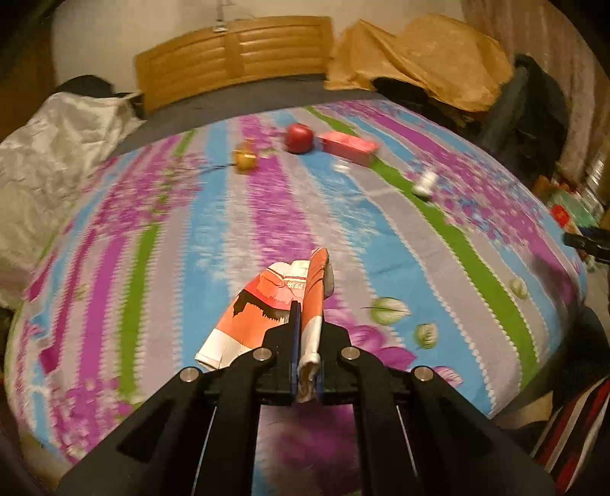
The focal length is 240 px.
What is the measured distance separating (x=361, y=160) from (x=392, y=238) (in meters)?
0.227

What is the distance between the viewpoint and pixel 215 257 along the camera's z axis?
294 millimetres

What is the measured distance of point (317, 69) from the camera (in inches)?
53.58

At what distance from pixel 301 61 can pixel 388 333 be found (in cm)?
184.1

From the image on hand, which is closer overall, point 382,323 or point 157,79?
point 382,323

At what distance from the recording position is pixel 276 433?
155 mm

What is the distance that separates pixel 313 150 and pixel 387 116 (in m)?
0.418

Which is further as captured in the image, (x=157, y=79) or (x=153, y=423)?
(x=157, y=79)

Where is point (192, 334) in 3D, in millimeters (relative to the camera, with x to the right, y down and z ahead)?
(-125, 89, 222)

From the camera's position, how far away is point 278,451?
0.143 m

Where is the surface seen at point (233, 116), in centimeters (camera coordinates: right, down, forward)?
(-28.9, -53.3, 77.9)

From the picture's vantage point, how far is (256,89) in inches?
44.23

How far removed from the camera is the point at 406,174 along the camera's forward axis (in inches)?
16.53

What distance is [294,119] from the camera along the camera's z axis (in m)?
0.684

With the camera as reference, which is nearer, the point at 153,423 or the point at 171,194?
the point at 153,423

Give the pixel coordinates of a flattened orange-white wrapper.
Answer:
(263,317)

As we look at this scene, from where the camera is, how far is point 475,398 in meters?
0.152

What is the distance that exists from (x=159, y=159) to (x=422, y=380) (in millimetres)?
794
